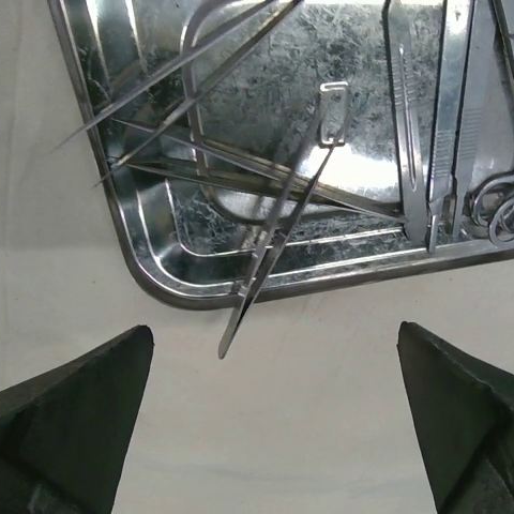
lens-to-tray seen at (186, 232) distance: 18.8 centimetres
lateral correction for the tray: 4.2 centimetres to the left
